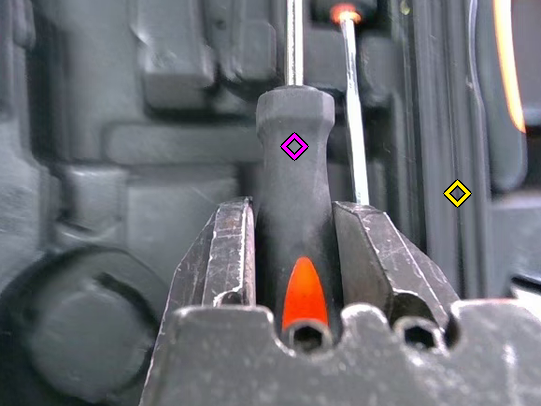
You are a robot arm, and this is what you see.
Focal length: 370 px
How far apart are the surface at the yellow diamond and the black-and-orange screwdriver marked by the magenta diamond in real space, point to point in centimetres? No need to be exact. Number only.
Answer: 5
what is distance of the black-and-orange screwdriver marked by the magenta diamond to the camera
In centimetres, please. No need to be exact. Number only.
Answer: 9
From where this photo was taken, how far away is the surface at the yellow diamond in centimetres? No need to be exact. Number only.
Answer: 11
